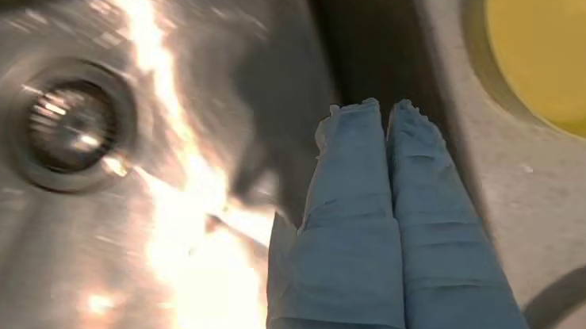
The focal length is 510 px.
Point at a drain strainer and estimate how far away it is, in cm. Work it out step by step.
Location: (70, 112)
Endpoints: (70, 60), (70, 191)
Span in the image = 191 - 60 = 131 px
Physical span ~ 11.6 cm
Depth = focal length * physical span / span in the image = 510 * 11.6 / 131 = 45.2 cm
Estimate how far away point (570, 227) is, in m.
0.28
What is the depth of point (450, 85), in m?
0.28
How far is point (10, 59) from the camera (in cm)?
44.5
